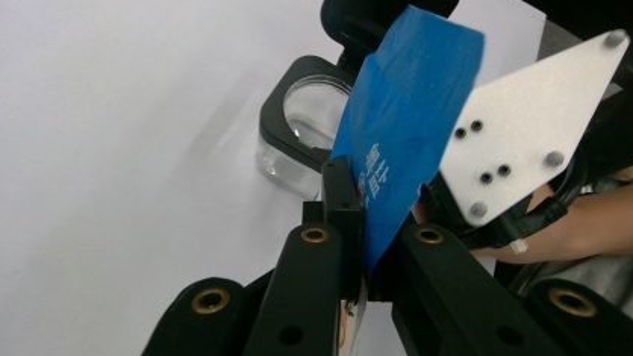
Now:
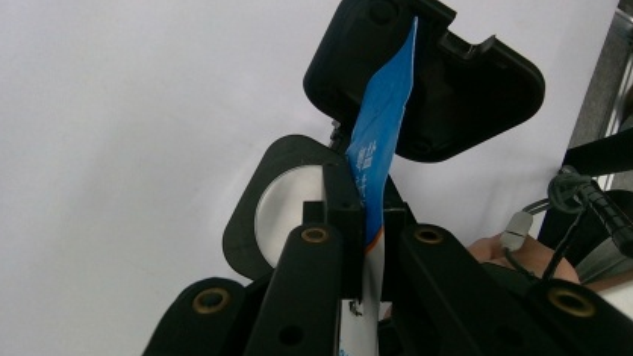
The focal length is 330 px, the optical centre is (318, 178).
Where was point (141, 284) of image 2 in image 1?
[175, 199]
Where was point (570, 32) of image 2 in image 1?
[511, 54]
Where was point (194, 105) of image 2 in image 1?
[232, 75]
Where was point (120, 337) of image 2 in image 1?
[151, 242]
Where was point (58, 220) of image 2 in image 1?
[117, 144]
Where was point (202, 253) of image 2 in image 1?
[228, 180]
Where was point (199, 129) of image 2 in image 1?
[234, 91]
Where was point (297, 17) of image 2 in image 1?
[310, 28]
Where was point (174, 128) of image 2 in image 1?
[216, 88]
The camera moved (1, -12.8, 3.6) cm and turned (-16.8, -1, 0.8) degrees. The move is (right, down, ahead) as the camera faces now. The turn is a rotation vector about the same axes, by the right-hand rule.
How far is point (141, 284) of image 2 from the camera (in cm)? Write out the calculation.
In image 1: (175, 199)
Lens distortion: small
Without the rotation = (175, 199) rotated by (16.8, 1, -0.8) degrees = (178, 103)
Shift in y = 103 - 284 = -181 px
Pixels from centre = 103 - 178 = -75 px
Depth = (focal length * move down - pixels from centre * move ahead) / shift = (330 * (-12.8) - (-75) * 3.6) / (-181) = (-4224 - (-270)) / (-181) = -3954 / (-181) = 21.8 cm
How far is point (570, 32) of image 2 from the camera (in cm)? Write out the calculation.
In image 1: (511, 54)
Lens distortion: small
Without the rotation = (511, 54) rotated by (16.8, 1, -0.8) degrees = (552, -80)
Shift in y = -80 - 32 = -112 px
Pixels from centre = -80 - 178 = -258 px
Depth = (focal length * move down - pixels from centre * move ahead) / shift = (330 * (-12.8) - (-258) * 3.6) / (-112) = (-4224 - (-928.8)) / (-112) = -3295.2 / (-112) = 29.4 cm
